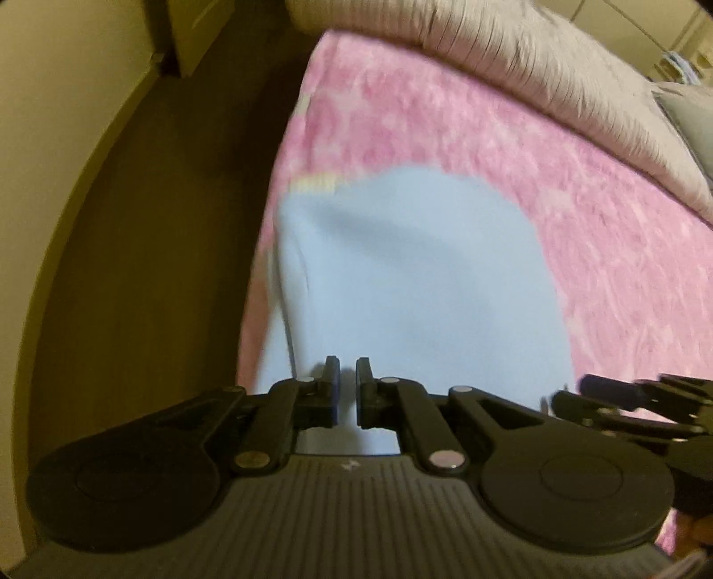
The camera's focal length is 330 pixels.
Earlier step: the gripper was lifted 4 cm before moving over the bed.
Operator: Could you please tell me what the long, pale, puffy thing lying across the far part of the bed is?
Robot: It is a rolled or bunched-up piece of pale bedding.
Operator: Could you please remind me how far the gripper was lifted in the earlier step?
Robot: 4 cm
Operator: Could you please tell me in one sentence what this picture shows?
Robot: A black gripper is positioned over a light blue piece of fabric lying on a bed with a pink patterned cover.
Operator: Between point (284, 18) and the light blue garment at pixel (410, 276), what's closest to the camera?
Robot: The light blue garment at pixel (410, 276).
Operator: Using depth, how far is the point at pixel (534, 76) from the light blue garment at pixel (410, 276)? (in meters)
Robot: About 0.512 meters.
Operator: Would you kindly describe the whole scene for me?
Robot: The view looks down past a black two-jawed gripper at a bed with a pink and white patterned cover, on which a light blue cloth is lying. A pale, bulky roll of fabric runs along the far part of the bed. To the left there is a strip of dark brown floor beside a plain light wall.
Operator: Of the dark wooden floor at pixel (169, 250) and the point at pixel (534, 76), which sits deeper in the scene?
Robot: The dark wooden floor.
Operator: What distance separates point (359, 44) from the camera? (in meters)
Robot: About 0.442 meters.
